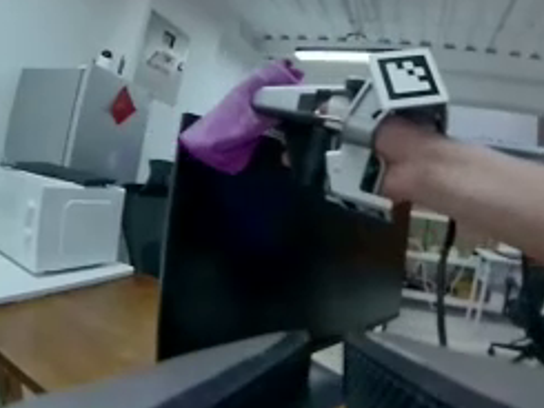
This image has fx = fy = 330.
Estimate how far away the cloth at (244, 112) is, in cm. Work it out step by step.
True span ≈ 5.9 cm
Edges: (226, 94), (266, 133)
Span in the image = √((266 - 226)² + (133 - 94)²) = 56 px
Distance from the camera = focal length × true span / span in the image = 330 × 5.9 / 56 = 34.8 cm
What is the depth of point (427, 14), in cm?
275.6
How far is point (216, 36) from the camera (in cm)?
267.6
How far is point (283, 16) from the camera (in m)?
3.225
